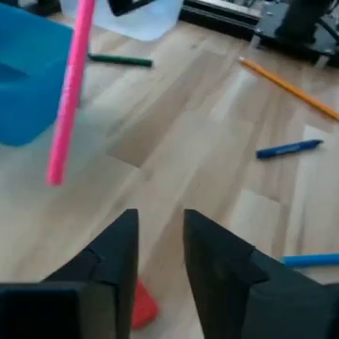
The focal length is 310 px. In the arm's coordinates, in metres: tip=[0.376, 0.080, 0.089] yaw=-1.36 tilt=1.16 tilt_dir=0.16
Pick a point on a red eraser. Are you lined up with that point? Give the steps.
Red eraser: pixel (143, 303)
Going straight down, the gripper lands at: (135, 331)
Offset right in the image ~ 0.004 m
Offset up in the image ~ 0.014 m
Image right, in the arm's axes = (cos(yaw), sin(yaw)) = (cos(-1.36), sin(-1.36)) = (0.209, -0.978)
Image up, in the arm's axes = (-sin(yaw), cos(yaw)) = (0.978, 0.209)
Move = offset right * image right + offset up * image up = 0.004 * (0.209, -0.978) + 0.014 * (0.978, 0.209) = (0.015, -0.001) m
New position = tip + move = (0.376, 0.080) + (0.015, -0.001) = (0.391, 0.079) m
Length of the move = sqrt(0.015**2 + (-0.001)**2) = 0.015 m
Lined up (within 0.02 m)? 0.015 < 0.02, so yes
